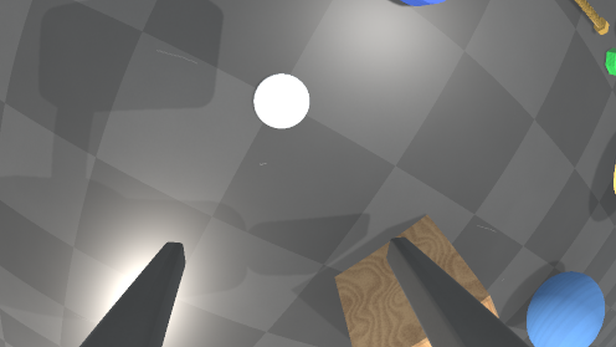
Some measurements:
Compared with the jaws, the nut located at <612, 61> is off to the right.
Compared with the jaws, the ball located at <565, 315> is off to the right.
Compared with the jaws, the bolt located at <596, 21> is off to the right.
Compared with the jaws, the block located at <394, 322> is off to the right.
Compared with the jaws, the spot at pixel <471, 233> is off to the right.
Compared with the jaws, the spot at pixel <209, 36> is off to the left.
